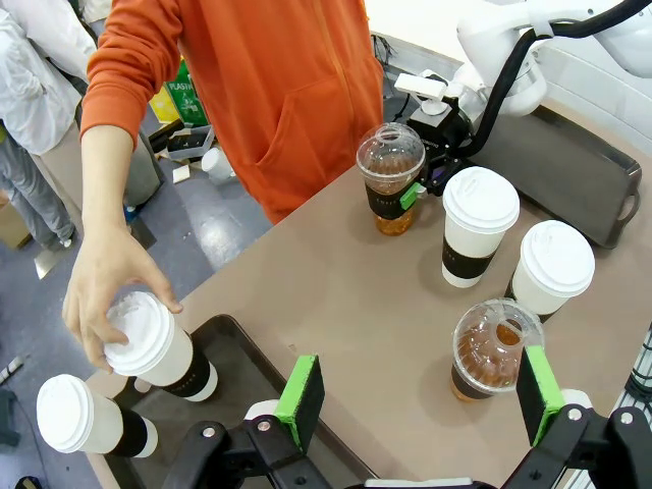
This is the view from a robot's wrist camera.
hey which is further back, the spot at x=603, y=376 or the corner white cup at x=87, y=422 The spot at x=603, y=376 is further away.
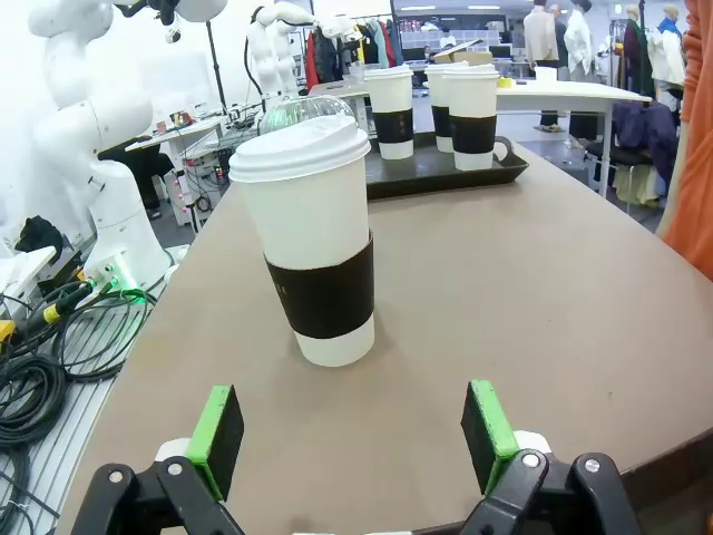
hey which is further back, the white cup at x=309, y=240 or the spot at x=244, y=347 The spot at x=244, y=347 is further away.
